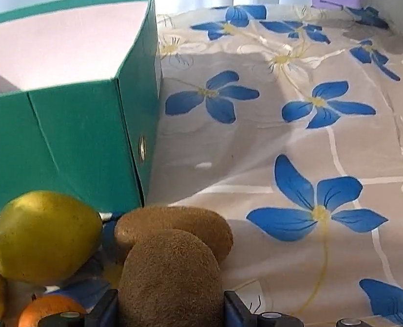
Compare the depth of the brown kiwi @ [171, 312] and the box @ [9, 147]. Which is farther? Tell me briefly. The box is the farther one.
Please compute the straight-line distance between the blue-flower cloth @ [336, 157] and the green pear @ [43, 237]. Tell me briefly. Just about 23.8 cm.
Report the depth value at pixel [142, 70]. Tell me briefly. The camera is 26.0 cm from pixel [142, 70].
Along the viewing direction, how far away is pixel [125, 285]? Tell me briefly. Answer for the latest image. Depth: 11.5 cm.
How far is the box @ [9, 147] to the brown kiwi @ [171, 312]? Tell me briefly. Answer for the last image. My estimate is 16.6 cm.
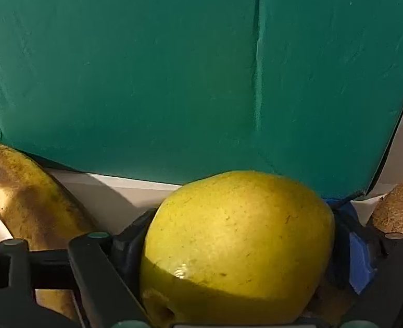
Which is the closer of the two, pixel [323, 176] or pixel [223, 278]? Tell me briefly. Pixel [223, 278], I think.
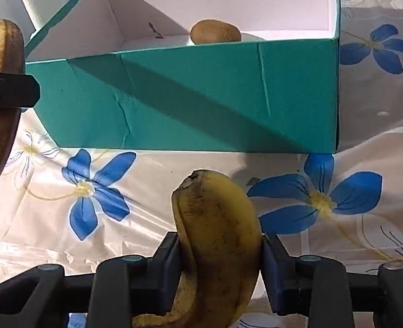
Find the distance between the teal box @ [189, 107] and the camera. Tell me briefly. 30.0 cm, roughly.
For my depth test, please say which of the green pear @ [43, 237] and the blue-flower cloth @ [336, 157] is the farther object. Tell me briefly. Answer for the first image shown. Farther: the blue-flower cloth
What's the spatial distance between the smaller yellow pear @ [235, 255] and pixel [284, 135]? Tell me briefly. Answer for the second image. approx 5.9 cm
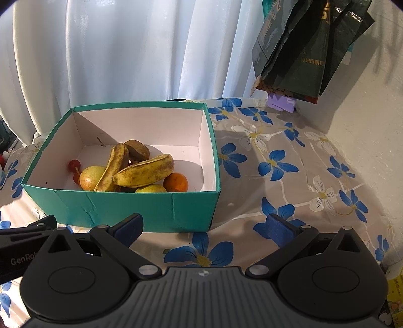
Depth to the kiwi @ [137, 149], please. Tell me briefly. Estimated at 33.7 cm.
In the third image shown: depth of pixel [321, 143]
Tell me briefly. The camera is 29.8 cm from pixel [321, 143].
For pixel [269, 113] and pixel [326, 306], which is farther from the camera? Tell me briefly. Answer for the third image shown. Pixel [269, 113] is the more distant one.
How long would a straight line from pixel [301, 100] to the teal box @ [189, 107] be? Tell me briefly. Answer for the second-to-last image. Straight line: 8.7 cm.
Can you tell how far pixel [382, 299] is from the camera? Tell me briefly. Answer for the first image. 20.3 cm or so.
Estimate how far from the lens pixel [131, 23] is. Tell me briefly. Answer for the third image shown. Roughly 48.5 cm from the viewpoint.
